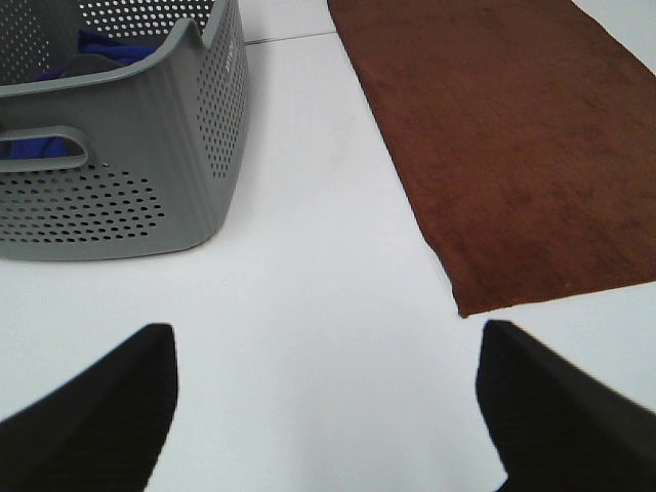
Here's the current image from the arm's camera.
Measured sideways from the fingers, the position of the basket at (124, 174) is 14.7 centimetres left.
